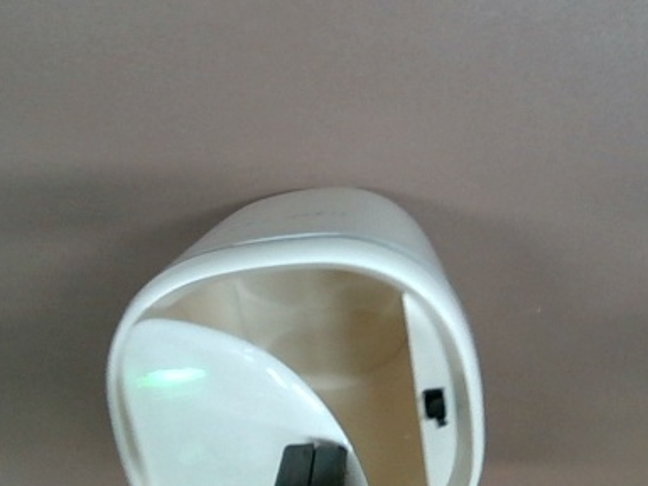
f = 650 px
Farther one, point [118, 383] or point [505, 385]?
point [505, 385]

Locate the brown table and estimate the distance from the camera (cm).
[355, 21], 31.1 centimeters

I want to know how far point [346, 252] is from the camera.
20.8 centimeters

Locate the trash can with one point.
[444, 341]

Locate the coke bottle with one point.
No coke bottle in view, so I can't say.

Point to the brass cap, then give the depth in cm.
No brass cap in view, so I can't say.

